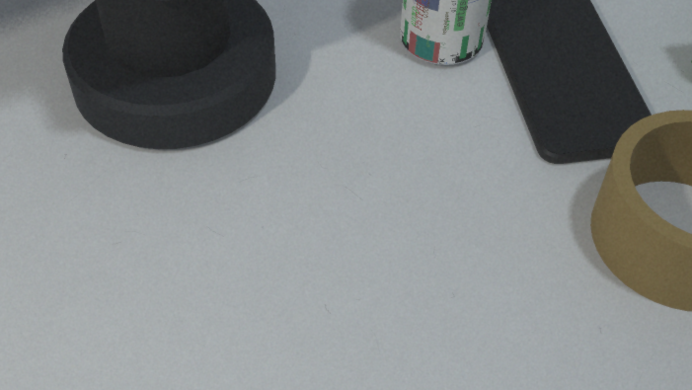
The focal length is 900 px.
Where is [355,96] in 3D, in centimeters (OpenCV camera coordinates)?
(0.6, -5.9, 53.8)

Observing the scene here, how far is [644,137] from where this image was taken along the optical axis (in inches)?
18.03

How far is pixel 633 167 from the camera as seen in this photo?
0.477 metres

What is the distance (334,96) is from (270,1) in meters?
0.098

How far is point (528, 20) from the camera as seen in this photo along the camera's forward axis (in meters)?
0.572

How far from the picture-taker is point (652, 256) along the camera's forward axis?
0.429 m

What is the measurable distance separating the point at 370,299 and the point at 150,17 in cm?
18.4

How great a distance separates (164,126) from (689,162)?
0.285 metres

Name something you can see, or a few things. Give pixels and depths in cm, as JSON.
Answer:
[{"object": "phone", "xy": [564, 71], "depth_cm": 54.2}]

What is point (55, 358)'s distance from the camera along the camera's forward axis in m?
0.424

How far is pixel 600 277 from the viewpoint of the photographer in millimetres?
458

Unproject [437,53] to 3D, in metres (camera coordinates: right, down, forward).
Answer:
(0.056, -0.086, 0.544)

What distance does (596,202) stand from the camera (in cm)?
47.2

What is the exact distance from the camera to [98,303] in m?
0.443

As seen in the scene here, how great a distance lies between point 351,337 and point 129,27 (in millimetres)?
198
